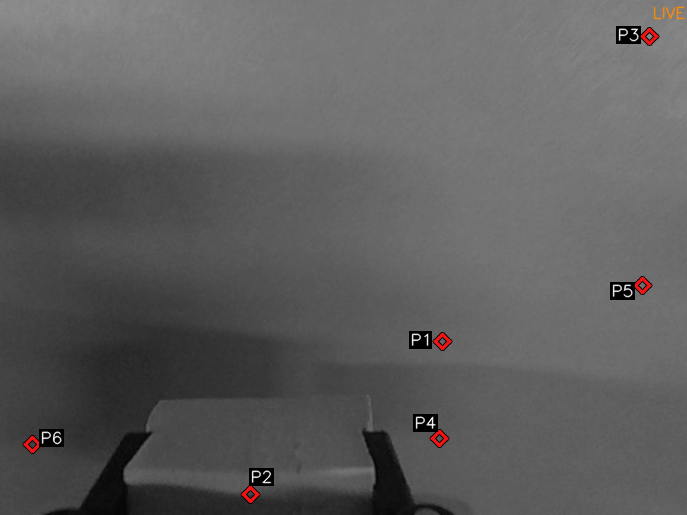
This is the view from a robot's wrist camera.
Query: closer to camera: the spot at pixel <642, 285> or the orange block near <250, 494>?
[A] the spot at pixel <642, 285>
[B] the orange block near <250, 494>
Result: B
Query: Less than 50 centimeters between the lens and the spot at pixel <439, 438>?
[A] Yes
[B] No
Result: A
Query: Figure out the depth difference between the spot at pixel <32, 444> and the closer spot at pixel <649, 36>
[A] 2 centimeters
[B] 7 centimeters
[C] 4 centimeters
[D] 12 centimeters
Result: B
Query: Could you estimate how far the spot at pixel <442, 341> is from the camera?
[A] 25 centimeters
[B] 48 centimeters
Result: A
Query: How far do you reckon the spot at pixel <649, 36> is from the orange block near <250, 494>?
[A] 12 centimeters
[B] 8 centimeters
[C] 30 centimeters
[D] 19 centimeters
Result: D
